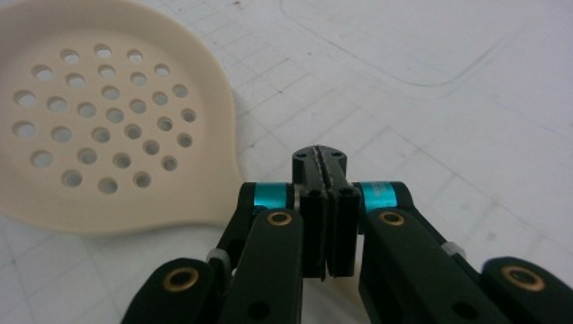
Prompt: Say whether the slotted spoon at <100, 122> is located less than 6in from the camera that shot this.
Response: Yes.

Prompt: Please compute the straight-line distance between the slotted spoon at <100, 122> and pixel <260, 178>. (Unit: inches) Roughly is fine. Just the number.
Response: 3

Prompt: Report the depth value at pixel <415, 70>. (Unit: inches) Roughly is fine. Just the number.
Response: 7

